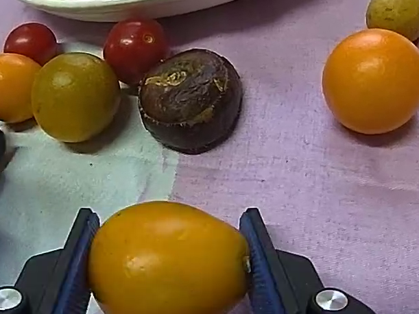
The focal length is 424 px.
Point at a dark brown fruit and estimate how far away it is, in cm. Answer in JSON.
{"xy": [191, 99], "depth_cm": 15.4}
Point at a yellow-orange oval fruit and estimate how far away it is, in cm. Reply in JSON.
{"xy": [168, 269], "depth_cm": 9.4}
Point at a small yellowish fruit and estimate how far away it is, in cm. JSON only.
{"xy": [396, 12], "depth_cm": 15.5}
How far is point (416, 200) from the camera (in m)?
0.122
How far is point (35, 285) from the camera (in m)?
0.085
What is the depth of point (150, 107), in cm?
16.3
